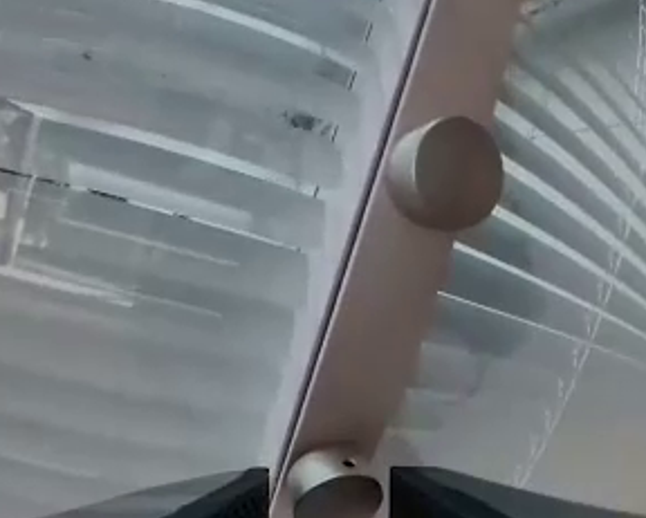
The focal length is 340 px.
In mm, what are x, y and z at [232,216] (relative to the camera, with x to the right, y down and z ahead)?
(-31, -15, 114)

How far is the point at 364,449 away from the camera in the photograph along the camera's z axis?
0.100 m

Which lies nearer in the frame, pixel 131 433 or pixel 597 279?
pixel 131 433

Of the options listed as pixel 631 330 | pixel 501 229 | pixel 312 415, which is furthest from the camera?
pixel 631 330

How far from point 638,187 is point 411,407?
0.718 ft

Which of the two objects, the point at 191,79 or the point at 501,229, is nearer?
the point at 191,79

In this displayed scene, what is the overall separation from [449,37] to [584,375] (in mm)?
228

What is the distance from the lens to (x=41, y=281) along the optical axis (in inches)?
3.89

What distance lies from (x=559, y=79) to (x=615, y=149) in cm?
6.6

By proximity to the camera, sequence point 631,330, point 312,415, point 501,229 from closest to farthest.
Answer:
point 312,415 → point 501,229 → point 631,330

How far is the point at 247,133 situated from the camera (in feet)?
0.368

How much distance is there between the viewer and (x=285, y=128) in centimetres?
11.5

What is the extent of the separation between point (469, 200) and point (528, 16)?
133 millimetres

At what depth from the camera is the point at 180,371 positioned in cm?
11.5

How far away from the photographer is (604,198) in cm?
17.5

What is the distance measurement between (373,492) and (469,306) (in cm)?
9.7

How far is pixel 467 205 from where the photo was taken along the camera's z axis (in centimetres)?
9.9

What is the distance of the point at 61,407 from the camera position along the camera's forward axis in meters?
0.104

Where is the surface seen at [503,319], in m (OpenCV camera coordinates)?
(0.094, 0.030, 0.161)

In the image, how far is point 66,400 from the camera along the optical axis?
0.104 m

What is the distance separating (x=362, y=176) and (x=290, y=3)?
72mm

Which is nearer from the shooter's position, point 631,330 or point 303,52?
point 303,52

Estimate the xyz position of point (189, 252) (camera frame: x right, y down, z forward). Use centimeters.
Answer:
(-4.5, -0.3, 11.2)
